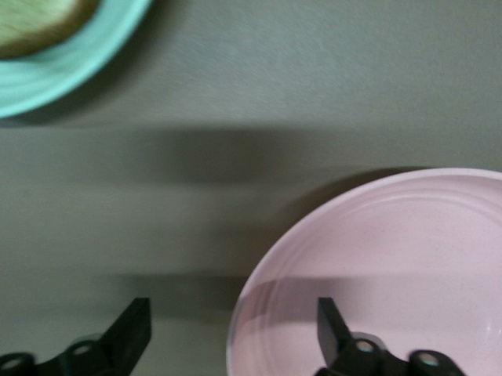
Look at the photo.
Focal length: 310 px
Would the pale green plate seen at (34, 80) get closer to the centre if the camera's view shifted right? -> no
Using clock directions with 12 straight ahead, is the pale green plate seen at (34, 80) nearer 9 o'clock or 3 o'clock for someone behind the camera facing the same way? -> 9 o'clock
